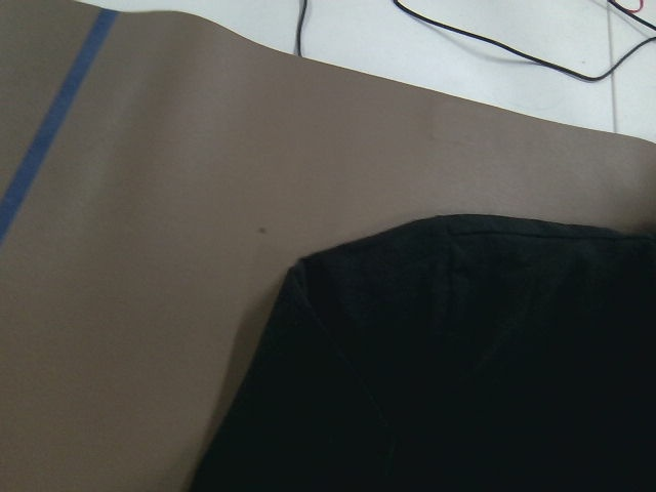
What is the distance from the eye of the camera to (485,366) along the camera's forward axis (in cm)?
23.1

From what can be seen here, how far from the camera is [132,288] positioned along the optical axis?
0.227m

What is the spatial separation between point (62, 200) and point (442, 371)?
0.205 meters

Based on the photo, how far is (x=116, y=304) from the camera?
0.732ft

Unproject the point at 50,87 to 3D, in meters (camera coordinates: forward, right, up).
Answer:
(0.258, -0.151, 0.088)

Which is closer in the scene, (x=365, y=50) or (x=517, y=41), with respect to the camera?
(x=365, y=50)

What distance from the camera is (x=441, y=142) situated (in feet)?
0.928

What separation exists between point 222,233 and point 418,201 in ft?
0.357

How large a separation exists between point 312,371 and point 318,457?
36mm

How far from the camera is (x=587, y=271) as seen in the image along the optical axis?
0.828 ft

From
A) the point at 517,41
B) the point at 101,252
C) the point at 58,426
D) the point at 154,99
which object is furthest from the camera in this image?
the point at 517,41

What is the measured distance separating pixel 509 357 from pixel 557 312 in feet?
0.121

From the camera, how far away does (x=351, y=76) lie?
0.953 ft

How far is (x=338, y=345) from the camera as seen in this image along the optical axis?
0.751ft

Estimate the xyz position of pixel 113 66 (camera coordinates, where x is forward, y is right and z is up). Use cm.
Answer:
(26.8, -12.1, 10.3)

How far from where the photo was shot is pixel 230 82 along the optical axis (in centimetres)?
27.6

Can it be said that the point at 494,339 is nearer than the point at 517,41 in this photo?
Yes

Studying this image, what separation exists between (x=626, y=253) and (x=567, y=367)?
0.237ft

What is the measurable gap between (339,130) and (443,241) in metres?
0.087

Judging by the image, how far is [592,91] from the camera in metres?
0.463

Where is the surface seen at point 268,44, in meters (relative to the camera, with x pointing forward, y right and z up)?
(0.419, -0.053, 0.180)

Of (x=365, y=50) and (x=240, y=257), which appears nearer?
(x=240, y=257)

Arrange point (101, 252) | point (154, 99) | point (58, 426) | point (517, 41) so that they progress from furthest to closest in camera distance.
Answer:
point (517, 41), point (154, 99), point (101, 252), point (58, 426)
